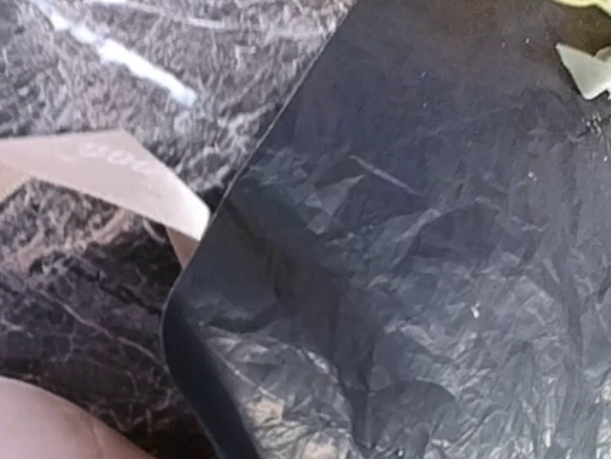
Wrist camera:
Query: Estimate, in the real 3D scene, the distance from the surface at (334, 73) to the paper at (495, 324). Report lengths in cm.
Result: 8.4 centimetres
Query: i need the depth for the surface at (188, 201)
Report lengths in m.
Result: 0.106 metres
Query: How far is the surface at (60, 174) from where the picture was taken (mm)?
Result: 94 millimetres
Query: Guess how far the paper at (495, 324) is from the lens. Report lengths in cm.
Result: 13.3 centimetres
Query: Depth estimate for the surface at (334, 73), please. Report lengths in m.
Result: 0.131 metres
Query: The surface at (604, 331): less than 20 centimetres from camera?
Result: Yes
